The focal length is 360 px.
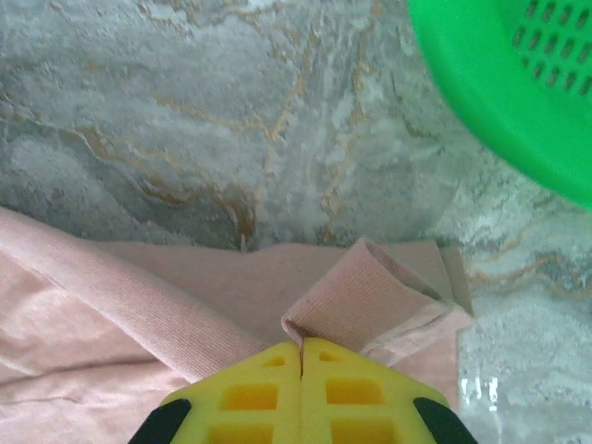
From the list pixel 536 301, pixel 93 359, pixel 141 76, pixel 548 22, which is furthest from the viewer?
pixel 93 359

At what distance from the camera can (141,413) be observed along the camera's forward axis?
21.9 centimetres

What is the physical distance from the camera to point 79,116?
212 mm

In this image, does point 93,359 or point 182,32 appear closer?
point 182,32

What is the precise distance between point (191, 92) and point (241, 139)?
1.50 inches

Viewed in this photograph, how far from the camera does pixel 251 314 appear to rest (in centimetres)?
17.1

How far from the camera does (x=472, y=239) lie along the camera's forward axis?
17.4cm

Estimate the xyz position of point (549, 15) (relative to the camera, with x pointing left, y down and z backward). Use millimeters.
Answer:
(-107, -88, -152)

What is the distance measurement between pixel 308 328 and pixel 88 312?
17.9 centimetres

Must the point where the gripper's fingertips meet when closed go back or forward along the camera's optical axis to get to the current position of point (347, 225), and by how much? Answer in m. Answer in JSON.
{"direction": "forward", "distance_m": 0.093}

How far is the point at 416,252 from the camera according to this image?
0.17 m

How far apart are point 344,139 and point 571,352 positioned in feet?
0.49

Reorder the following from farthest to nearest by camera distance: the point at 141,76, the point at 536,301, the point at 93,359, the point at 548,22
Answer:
the point at 93,359, the point at 141,76, the point at 536,301, the point at 548,22

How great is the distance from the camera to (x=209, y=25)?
0.19m

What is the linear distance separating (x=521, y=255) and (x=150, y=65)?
215mm

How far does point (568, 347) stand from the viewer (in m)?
0.17

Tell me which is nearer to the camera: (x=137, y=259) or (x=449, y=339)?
(x=449, y=339)

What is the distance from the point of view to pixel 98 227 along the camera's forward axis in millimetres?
220

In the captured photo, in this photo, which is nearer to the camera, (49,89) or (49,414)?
(49,89)

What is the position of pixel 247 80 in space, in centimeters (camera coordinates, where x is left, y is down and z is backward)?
(2.6, -7.3, -18.7)

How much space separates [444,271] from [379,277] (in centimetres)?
9.6

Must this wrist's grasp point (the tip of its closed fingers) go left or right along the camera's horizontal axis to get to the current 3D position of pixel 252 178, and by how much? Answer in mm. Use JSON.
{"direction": "left", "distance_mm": 25}

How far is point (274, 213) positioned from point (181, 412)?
5.45 inches

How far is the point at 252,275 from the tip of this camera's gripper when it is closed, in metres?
0.10

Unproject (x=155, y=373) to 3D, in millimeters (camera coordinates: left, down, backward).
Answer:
(81, 86, -205)

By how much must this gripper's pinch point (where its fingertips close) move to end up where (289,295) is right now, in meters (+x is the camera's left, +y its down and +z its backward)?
(0.005, 0.000, -0.080)

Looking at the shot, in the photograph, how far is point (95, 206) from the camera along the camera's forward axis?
21.8 centimetres
